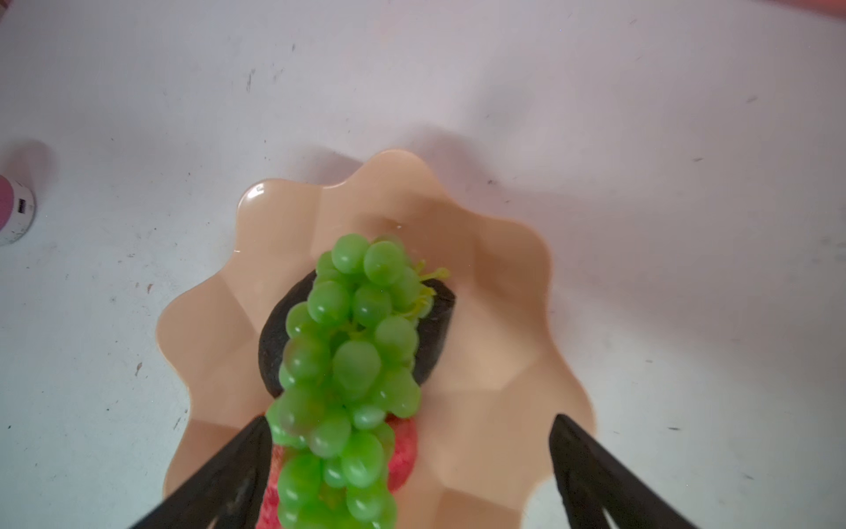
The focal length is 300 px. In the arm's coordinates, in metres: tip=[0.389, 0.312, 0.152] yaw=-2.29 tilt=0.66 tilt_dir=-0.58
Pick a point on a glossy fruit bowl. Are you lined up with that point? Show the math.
Glossy fruit bowl: pixel (500, 384)
Spot straight below the gripper: (414, 401)
Gap right in the image ≈ 0.053 m
Gap up in the image ≈ -0.008 m (measured parallel to the ground, though from here the point appears above the landing spot)
Image right, in the arm's axes = (cos(yaw), sin(yaw)) = (cos(-2.29), sin(-2.29)) = (-0.659, -0.752)
Image up, in the arm's axes = (-sin(yaw), cos(yaw)) = (0.752, -0.659)
Move = gap right * image right + gap up * image up = 0.053 * (-0.659, -0.752) + (-0.008) * (0.752, -0.659) = (-0.041, -0.035) m
Goal = tip + move = (0.389, 0.312) + (-0.041, -0.035) = (0.348, 0.277) m
Length of the move = sqrt((-0.041)^2 + (-0.035)^2) = 0.054 m
Lined up (within 0.02 m)? 0.054 >= 0.02, so no
